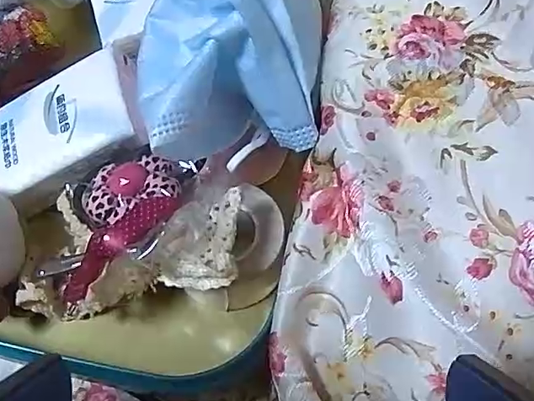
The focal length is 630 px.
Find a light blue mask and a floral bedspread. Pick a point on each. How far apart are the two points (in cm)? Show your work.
Light blue mask: at (231, 47), depth ≈ 22.1 cm
Floral bedspread: at (531, 176), depth ≈ 19.2 cm
Offset across the image ≈ 11.0 cm
Depth offset = 22.1 - 19.2 = 2.9 cm
Straight-line distance = sqrt(offset across the image^2 + depth offset^2) = sqrt(11.0^2 + 2.9^2) = 11.4 cm
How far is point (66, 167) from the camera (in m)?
0.26
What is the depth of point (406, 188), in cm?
21.0
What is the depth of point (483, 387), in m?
0.11
